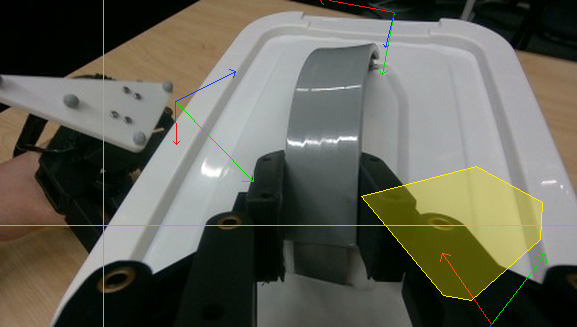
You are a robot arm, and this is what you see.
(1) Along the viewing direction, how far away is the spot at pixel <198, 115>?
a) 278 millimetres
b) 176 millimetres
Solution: b)
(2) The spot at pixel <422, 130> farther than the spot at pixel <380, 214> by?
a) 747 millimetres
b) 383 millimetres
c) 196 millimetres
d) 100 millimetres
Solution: d)
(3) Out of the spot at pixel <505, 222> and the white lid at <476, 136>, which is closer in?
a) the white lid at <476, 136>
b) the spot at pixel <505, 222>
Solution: b)
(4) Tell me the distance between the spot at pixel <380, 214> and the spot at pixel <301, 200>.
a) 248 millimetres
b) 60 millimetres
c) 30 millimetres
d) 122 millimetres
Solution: c)
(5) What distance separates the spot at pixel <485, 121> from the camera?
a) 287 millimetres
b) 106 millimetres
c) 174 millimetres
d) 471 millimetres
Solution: c)
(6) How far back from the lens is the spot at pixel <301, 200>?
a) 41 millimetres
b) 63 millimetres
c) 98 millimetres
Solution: c)
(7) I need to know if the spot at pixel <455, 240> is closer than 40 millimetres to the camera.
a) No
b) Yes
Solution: a)
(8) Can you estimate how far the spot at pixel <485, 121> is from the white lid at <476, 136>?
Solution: 15 millimetres.
